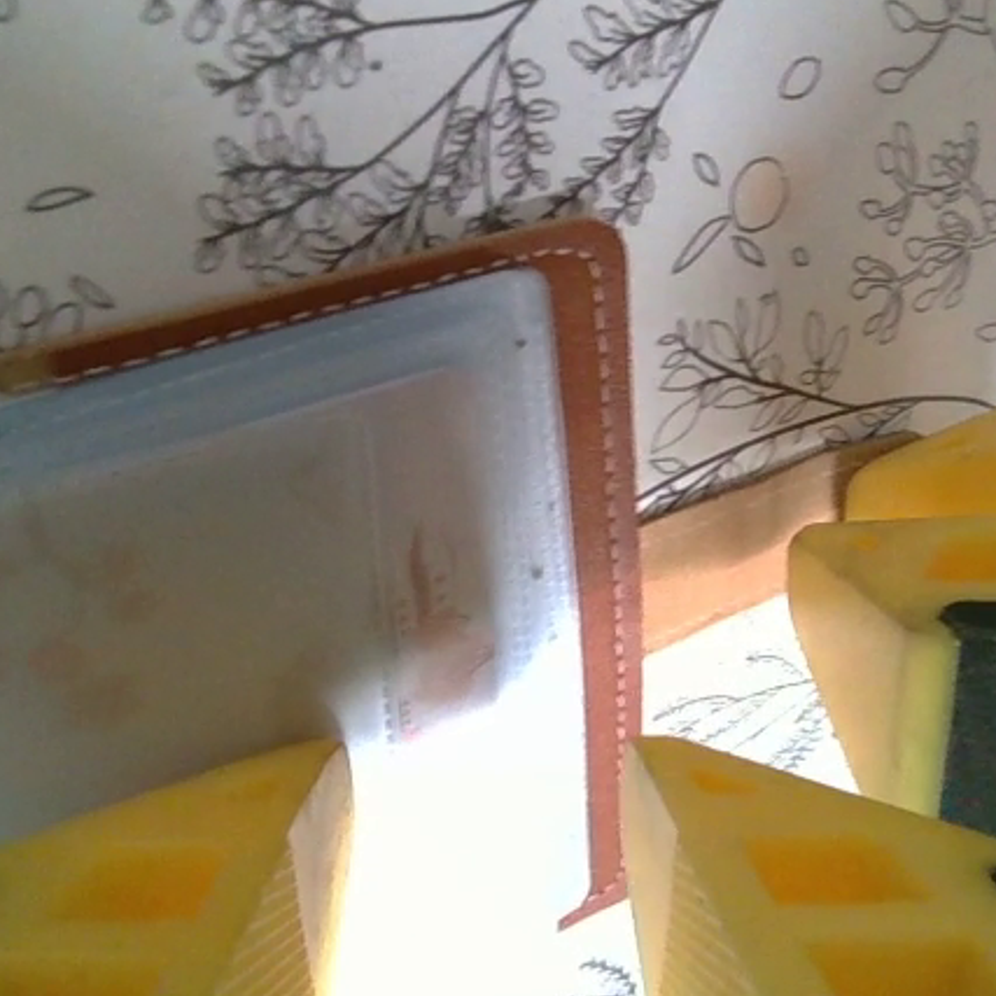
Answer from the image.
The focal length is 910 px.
**I need to center on the flat brown leather card holder seen at x=593, y=467. Shift left or right?**
Right

**Measured only along the gripper's pointing direction, how far away from the fingertips is the flat brown leather card holder seen at x=593, y=467, in mm?**
24mm

**Based on the hand-eye camera, up or down to aim at the flat brown leather card holder seen at x=593, y=467?**
Up

